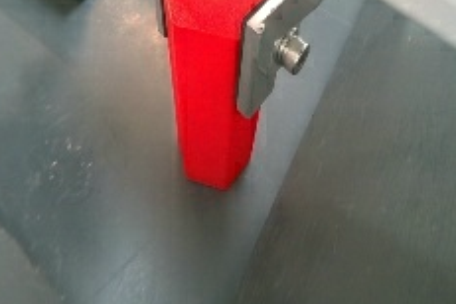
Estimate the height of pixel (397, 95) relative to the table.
50 millimeters.
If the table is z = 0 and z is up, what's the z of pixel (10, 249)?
15 millimeters.
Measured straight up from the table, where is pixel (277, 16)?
111 millimeters.
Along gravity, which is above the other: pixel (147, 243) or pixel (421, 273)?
Pixel (421, 273).
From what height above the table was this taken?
186 millimeters.
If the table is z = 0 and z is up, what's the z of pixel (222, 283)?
0 millimeters.
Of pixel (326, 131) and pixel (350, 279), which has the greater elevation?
Pixel (350, 279).
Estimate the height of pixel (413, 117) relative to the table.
58 millimeters.
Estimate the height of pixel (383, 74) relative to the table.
41 millimeters.
